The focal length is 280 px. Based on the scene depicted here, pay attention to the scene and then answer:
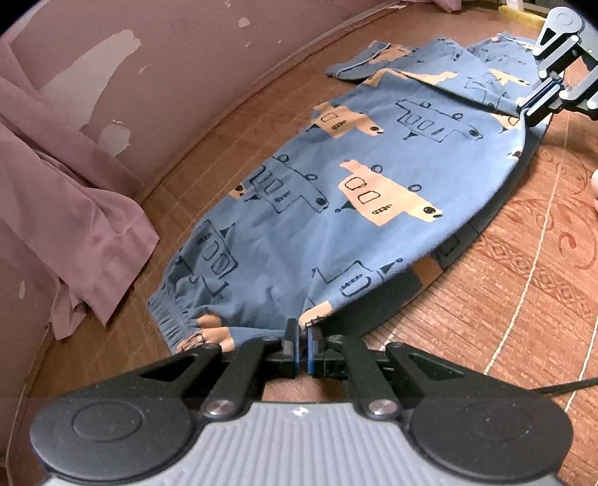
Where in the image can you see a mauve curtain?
(55, 194)

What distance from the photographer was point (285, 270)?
0.659 feet

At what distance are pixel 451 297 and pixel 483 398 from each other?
0.11 m

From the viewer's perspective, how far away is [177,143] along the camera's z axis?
1.558 ft

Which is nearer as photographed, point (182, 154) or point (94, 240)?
point (94, 240)

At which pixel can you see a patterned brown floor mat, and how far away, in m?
(523, 280), 0.133 m

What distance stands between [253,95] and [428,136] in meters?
0.35

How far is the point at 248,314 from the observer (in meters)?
0.19

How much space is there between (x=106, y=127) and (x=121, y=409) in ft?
1.73

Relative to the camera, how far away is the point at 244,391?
0.214 feet

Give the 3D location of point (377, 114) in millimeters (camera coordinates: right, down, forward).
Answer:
(78, -150, 257)

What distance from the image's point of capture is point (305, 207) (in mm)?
226

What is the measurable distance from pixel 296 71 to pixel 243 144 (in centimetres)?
21.9

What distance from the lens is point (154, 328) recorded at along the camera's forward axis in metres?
0.23

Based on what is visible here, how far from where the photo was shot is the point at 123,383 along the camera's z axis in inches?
2.34

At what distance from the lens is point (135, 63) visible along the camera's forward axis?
0.34 meters

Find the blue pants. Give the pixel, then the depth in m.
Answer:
(335,194), 0.218 m

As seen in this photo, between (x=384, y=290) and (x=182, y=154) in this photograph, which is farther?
(x=182, y=154)

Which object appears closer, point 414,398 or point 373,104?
point 414,398

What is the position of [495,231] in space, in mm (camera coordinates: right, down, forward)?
(133, -17, 158)

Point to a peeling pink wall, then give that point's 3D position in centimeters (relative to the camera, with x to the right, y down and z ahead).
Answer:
(187, 55), at (-22.9, -39.4, 39.9)
